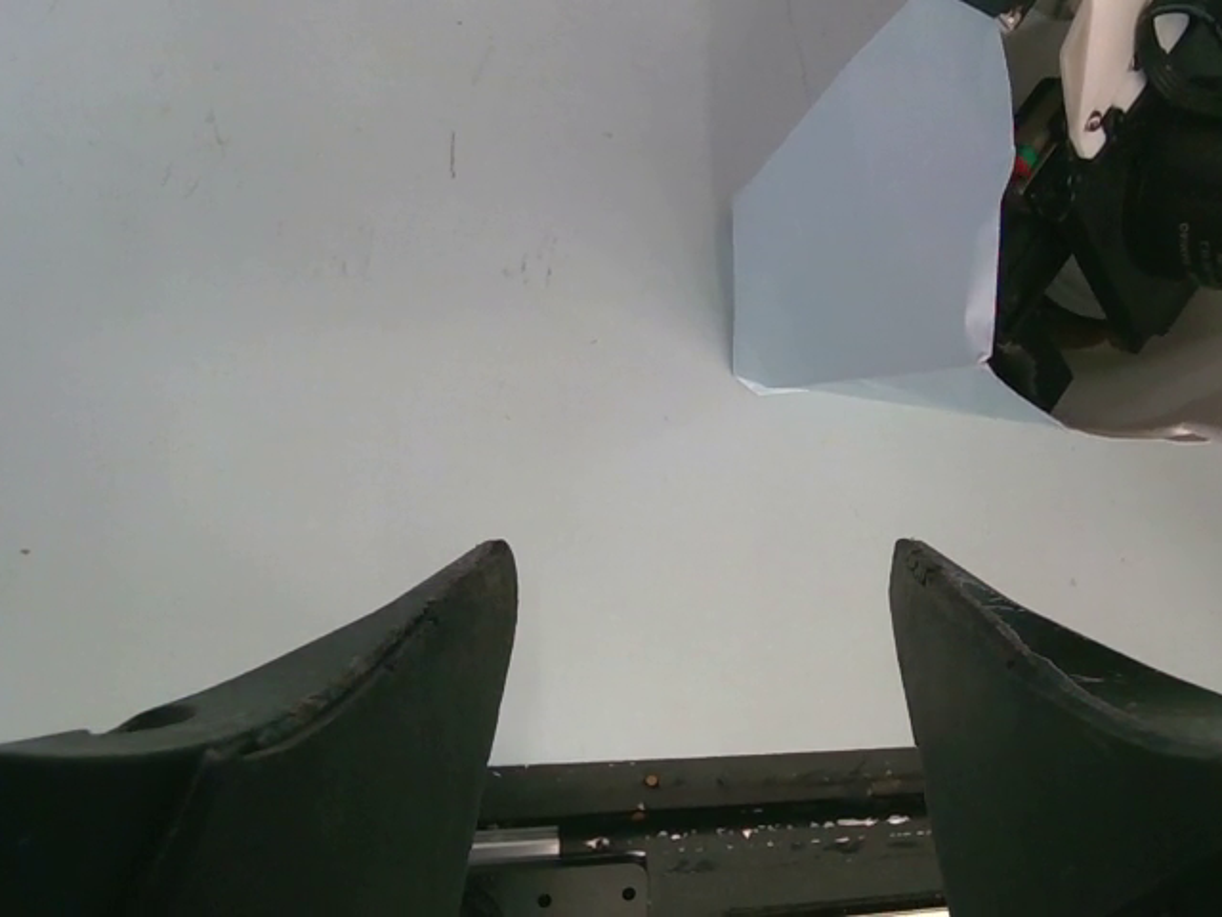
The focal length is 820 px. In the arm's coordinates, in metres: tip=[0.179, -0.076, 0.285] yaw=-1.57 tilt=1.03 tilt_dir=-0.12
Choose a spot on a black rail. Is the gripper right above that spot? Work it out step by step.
Black rail: pixel (720, 784)
Where the gripper would land: (603, 570)
Offset right in the image ≈ 0.062 m
Offset up in the image ≈ -0.110 m
Image right, in the arm's axes = (cos(yaw), sin(yaw)) = (cos(-1.57), sin(-1.57)) = (0.001, -1.000)
Image up, in the arm's axes = (-sin(yaw), cos(yaw)) = (1.000, 0.001)
Move = offset right × image right + offset up × image up = 0.062 × (0.001, -1.000) + (-0.110) × (1.000, 0.001) = (-0.110, -0.062) m
Target = tip + move = (0.179, -0.076) + (-0.110, -0.062) = (0.069, -0.138) m
Distance to move = √((-0.110)² + (-0.062)²) = 0.126 m
Lined up (within 0.02 m)? 0.126 ≥ 0.02, so no
